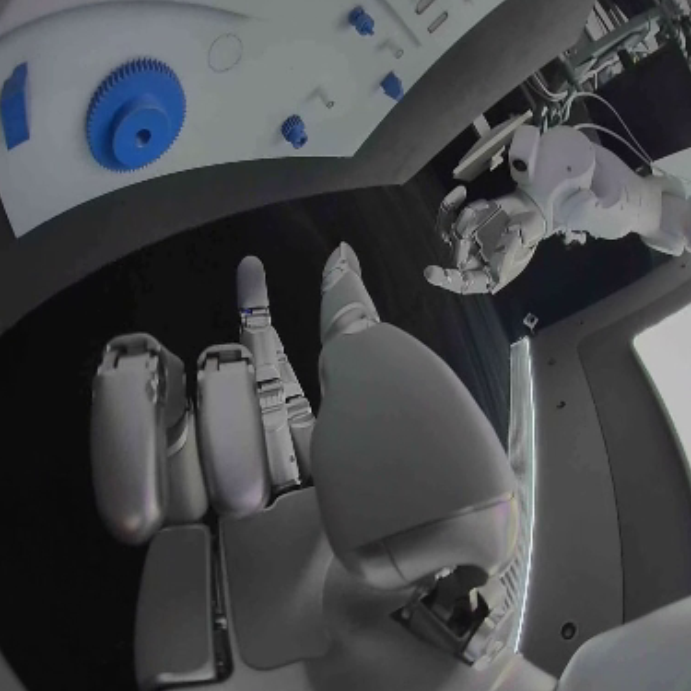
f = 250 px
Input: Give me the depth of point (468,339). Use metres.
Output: 1.62 metres
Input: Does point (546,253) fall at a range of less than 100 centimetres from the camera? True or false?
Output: false
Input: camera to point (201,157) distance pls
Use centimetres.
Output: 16 centimetres
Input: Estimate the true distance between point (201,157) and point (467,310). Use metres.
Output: 1.90 metres
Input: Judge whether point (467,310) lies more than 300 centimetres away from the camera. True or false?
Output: false
